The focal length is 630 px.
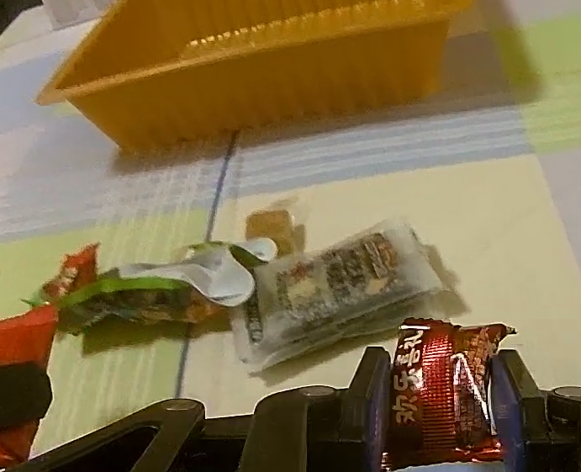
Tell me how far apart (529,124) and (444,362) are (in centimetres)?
22.4

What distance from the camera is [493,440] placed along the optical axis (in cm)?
12.1

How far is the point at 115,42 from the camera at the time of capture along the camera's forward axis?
452 millimetres

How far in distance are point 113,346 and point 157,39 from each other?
0.305 m

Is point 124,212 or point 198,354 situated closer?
point 198,354

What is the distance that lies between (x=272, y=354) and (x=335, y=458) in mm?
150

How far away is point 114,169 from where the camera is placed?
407mm

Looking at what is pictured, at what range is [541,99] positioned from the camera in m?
0.331

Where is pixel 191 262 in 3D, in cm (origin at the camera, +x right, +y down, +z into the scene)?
(-4.4, 1.2, 27.5)

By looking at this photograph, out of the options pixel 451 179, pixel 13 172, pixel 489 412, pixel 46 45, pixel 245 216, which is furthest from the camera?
pixel 46 45

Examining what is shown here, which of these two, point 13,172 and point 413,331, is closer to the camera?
point 413,331

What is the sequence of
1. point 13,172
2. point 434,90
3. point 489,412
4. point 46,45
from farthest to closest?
point 46,45, point 13,172, point 434,90, point 489,412

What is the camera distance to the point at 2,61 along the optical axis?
2.134ft

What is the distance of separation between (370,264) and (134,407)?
0.118m

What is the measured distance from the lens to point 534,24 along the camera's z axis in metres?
0.397

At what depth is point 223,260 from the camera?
260mm

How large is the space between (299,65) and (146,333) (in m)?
0.167

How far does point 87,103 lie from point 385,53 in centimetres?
18.6

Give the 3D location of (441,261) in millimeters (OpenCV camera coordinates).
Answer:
(65, 11, 267)

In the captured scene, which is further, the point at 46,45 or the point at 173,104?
the point at 46,45

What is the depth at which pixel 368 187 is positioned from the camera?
31.7 centimetres

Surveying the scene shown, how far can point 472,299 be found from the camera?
24.5 centimetres

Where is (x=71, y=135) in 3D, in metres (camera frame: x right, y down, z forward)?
(-0.172, -0.074, 0.461)
